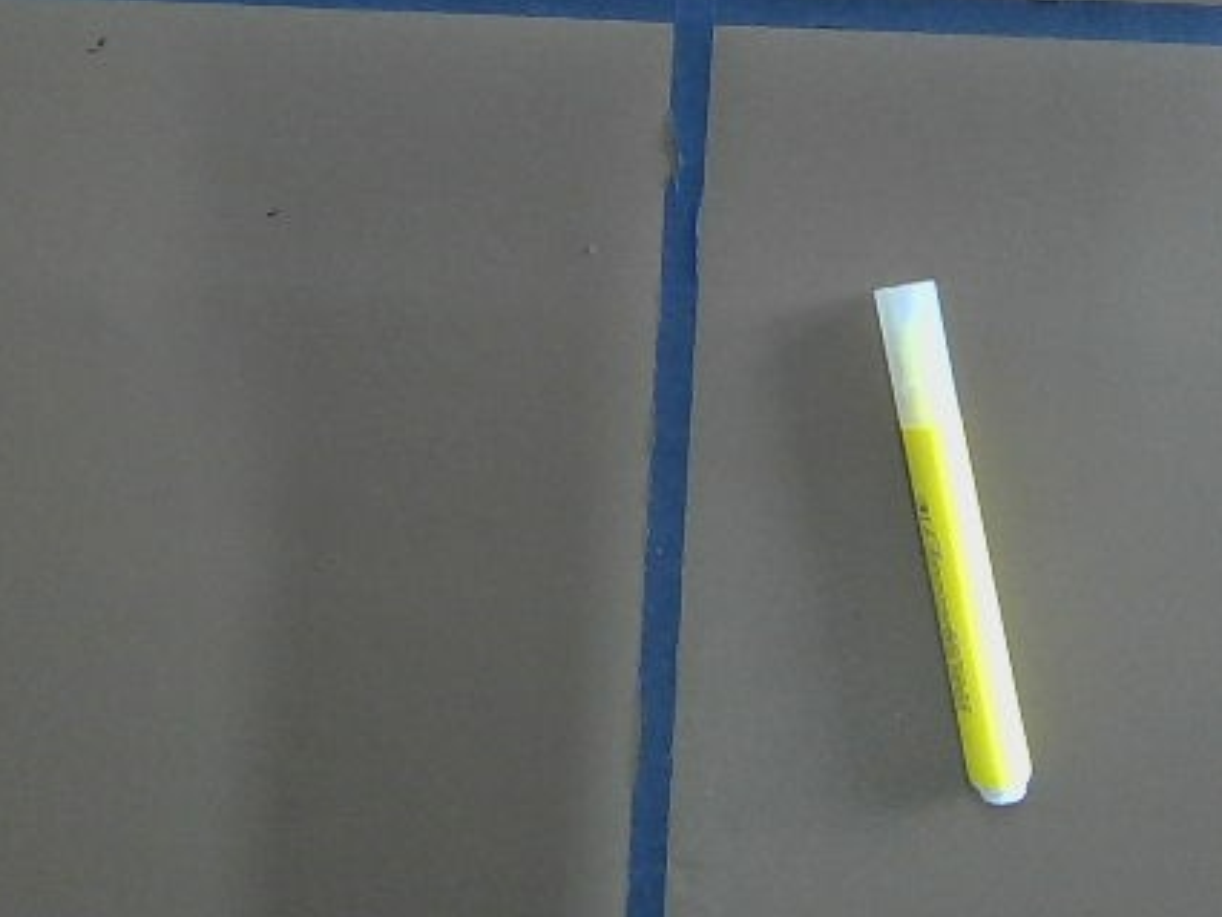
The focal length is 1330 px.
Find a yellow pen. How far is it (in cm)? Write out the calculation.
Position in the image: (996, 748)
Endpoints: (902, 285), (1006, 803)
Span in the image = sqrt((1006 - 902)**2 + (803 - 285)**2) = 528 px
Actual span ~ 13.5 cm
Depth = focal length * actual span / span in the image = 1330 * 13.5 / 528 = 34.0 cm
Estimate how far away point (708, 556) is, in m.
0.349
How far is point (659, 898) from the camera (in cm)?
35.1
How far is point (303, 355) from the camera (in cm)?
35.4
